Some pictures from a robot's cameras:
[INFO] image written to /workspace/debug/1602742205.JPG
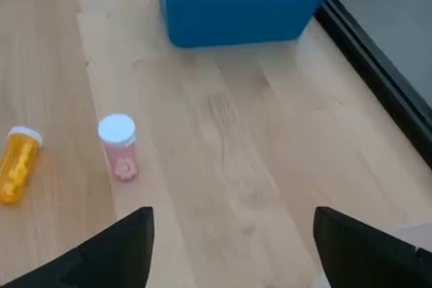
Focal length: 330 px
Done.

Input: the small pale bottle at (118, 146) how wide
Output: It measures about 0.9 inches.
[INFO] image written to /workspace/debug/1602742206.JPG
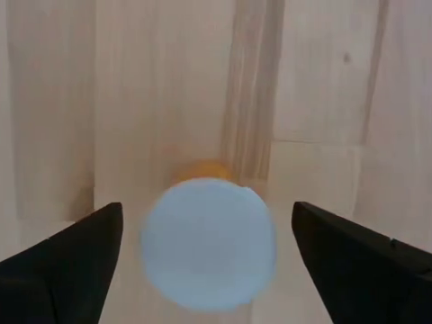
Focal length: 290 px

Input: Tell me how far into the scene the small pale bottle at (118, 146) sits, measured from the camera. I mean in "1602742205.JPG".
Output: It's about 9.1 inches away.
